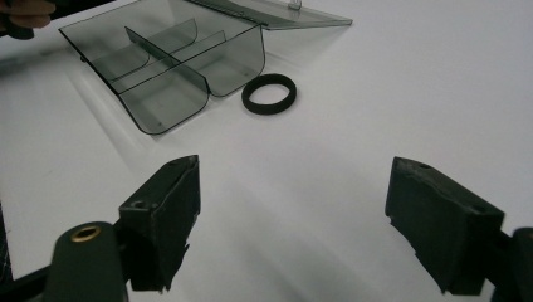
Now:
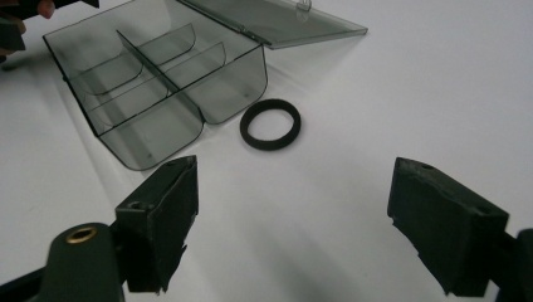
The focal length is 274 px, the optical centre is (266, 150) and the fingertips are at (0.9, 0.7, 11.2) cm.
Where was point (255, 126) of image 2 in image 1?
[255, 95]
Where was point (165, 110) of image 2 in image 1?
[172, 88]
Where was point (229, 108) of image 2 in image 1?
[230, 84]
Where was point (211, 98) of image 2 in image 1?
[214, 76]
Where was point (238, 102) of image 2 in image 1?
[238, 80]
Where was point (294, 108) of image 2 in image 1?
[290, 80]
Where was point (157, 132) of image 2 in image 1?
[166, 105]
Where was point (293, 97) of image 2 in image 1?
[288, 73]
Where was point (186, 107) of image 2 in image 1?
[191, 83]
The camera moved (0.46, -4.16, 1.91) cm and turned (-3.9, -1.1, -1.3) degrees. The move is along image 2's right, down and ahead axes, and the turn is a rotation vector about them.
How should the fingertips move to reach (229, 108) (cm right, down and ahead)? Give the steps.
Same point in image 1: (230, 84)
Lens distortion: small
With the camera's turn undone = (230, 84) rotated by (3.9, 1.1, 1.3) degrees = (236, 63)
Shift in y = 63 - 108 = -45 px
Pixels from centre = 63 - 150 = -87 px
Depth = (focal length × move down - pixels from centre × move ahead) / shift = (274 × (-4.16) - (-87) × 1.91) / (-45) = (-1139.84 - (-166.17)) / (-45) = -973.67 / (-45) = 21.6 cm
Right of the camera = (x - centre x) × depth / focal length = (229 - 266) × 21.6 / 274 = -2.9 cm
Down from the camera = (y - centre y) × depth / focal length = (108 - 150) × 21.6 / 274 = -3.3 cm
Offset = (right, down, depth) - fingertips = (-2.9, -3.3, 21.6) - (0.9, 0.7, 11.2) = (-3.8, -4.0, 10.4) cm
Would closing now pinch that exact spot? no
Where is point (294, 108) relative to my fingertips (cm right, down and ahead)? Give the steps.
Same point in image 1: (290, 80)
Lens distortion: small
With the camera's turn undone = (290, 80) rotated by (3.9, 1.1, 1.3) degrees = (298, 60)
Shift in y = 60 - 108 = -48 px
Pixels from centre = 60 - 150 = -90 px
Depth = (focal length × move down - pixels from centre × move ahead) / shift = (274 × (-4.16) - (-90) × 1.91) / (-48) = (-1139.84 - (-171.9)) / (-48) = -967.94 / (-48) = 20.2 cm
Right of the camera = (x - centre x) × depth / focal length = (294 - 266) × 20.2 / 274 = 2.1 cm
Down from the camera = (y - centre y) × depth / focal length = (108 - 150) × 20.2 / 274 = -3.1 cm
Offset = (right, down, depth) - fingertips = (2.1, -3.1, 20.2) - (0.9, 0.7, 11.2) = (1.2, -3.8, 9.0) cm
Would closing now pinch that exact spot? no
